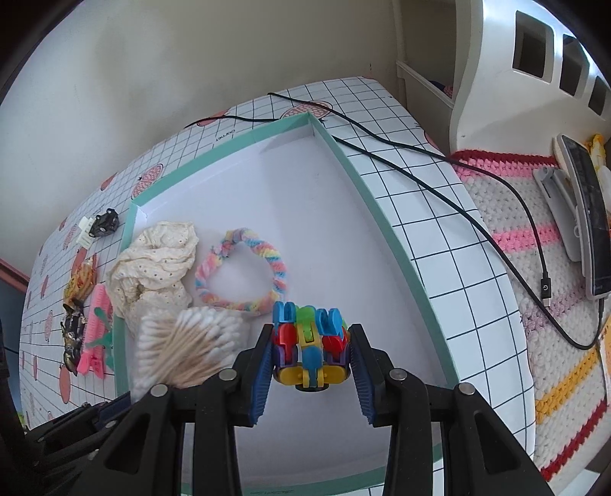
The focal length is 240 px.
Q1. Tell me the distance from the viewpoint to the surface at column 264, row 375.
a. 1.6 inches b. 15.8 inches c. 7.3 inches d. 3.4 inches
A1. d.

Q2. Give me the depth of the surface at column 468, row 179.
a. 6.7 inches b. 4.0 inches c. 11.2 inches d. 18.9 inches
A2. a.

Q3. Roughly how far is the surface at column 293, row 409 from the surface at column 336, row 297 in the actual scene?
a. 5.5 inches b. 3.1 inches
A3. b.

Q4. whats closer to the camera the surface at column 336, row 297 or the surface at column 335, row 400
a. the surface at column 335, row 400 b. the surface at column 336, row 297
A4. a.

